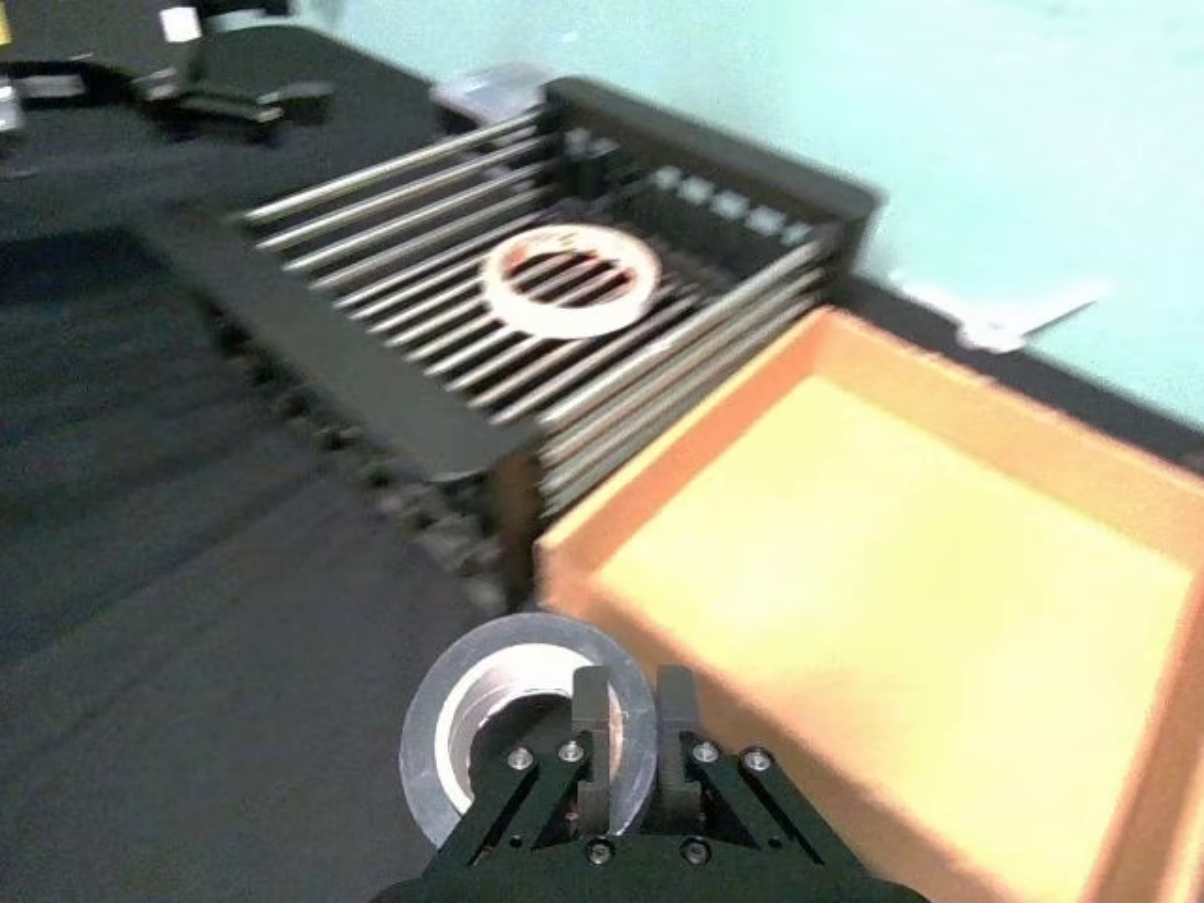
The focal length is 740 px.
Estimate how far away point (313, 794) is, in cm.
23.4
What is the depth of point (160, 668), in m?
0.262
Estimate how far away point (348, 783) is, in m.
0.236
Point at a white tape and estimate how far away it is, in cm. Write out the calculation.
Pixel: (550, 320)
Edge pixels: (482, 281), (657, 281)
Size in the image = 657 − 482 = 175 px
Actual size ≈ 9.4 cm
Distance = focal length × actual size / size in the image = 740 × 9.4 / 175 = 39.7 cm
